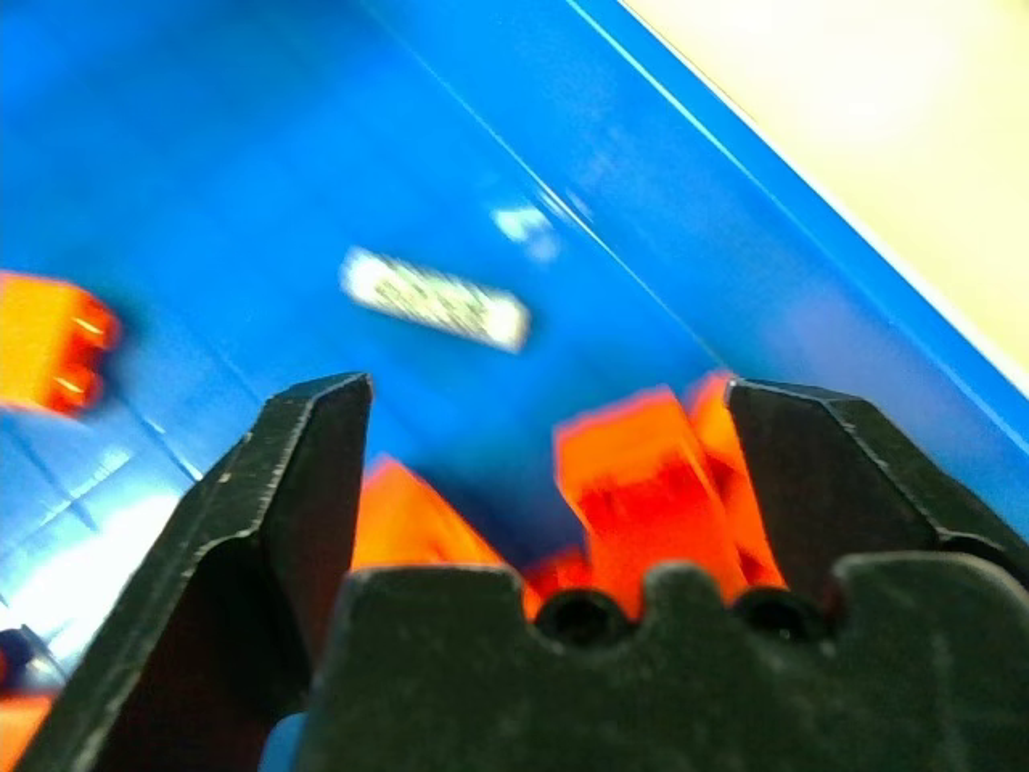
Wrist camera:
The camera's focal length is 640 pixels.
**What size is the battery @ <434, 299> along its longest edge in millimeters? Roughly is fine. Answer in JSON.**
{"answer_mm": 53}

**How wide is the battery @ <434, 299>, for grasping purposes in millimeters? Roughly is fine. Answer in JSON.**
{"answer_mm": 16}

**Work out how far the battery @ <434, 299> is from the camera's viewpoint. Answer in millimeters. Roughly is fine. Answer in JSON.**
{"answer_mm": 166}

